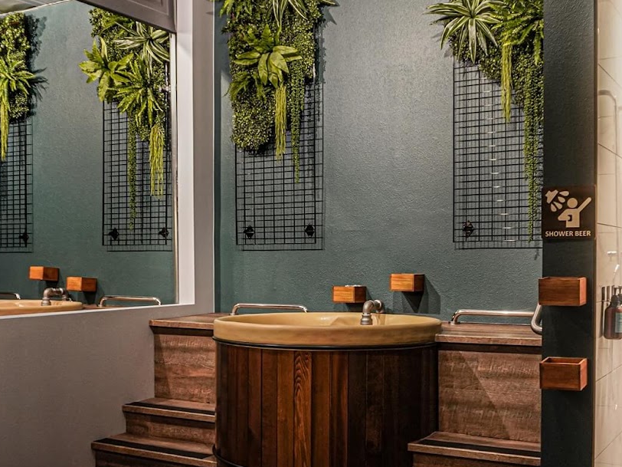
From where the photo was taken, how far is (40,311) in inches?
164

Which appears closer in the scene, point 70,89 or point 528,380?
point 528,380

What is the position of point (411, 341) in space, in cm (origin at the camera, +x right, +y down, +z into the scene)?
(44, 47, 349)

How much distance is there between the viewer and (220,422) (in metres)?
3.67

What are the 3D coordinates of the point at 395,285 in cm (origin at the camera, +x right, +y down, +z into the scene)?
(45, 28, 433)

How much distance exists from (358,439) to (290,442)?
0.29 m

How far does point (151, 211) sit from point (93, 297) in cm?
68

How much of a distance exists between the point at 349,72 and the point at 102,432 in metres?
2.39

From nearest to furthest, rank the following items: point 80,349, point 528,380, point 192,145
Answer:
point 528,380 < point 80,349 < point 192,145

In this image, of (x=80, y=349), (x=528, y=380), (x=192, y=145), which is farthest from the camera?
(x=192, y=145)

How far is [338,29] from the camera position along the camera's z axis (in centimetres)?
470

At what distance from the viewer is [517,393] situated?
3.48 m

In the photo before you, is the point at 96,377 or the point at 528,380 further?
the point at 96,377

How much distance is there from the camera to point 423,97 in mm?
4417

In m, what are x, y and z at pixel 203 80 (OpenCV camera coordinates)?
(-0.65, -0.93, 5.00)

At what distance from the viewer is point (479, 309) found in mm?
4218

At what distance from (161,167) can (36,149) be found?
84 centimetres

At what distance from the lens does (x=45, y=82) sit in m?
5.08

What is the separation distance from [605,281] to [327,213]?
203 centimetres

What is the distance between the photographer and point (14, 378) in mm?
3773

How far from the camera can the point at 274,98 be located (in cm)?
483

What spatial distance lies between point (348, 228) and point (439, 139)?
72 centimetres
